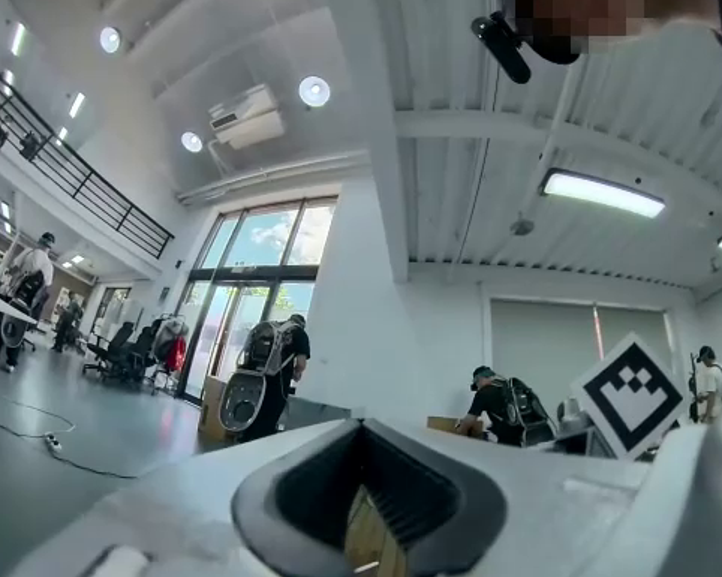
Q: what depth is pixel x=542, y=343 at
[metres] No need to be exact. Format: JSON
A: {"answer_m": 2.4}
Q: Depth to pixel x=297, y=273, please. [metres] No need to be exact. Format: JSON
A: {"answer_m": 3.8}
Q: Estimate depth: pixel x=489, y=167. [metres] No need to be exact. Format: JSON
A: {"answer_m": 1.6}
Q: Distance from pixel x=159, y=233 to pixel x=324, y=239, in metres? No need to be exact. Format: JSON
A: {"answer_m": 4.6}
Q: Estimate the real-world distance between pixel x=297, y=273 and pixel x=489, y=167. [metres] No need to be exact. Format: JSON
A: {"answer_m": 3.2}
